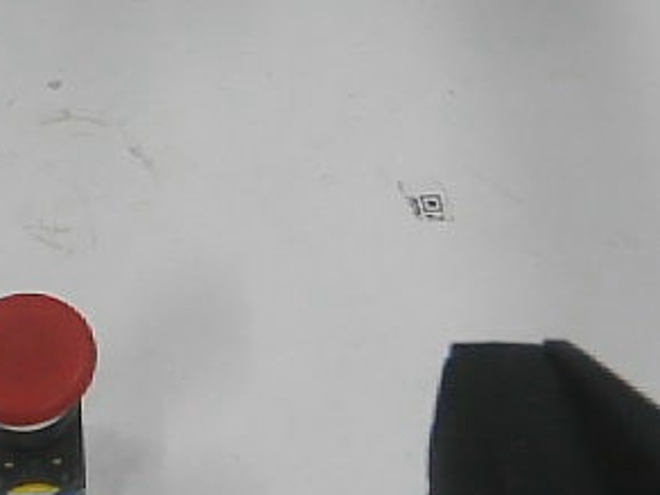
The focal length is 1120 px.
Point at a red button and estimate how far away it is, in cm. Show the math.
Pixel: (21, 367)
Edge pixels: (24, 294), (24, 426)
Size in the image = 426 − 294 = 132 px
Physical size ≈ 3.7 cm
Depth = focal length × physical size ÷ size in the image = 1120 × 3.7 ÷ 132 = 31.4 cm
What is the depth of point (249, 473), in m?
0.361
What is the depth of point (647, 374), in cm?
39.5
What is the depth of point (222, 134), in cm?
45.3
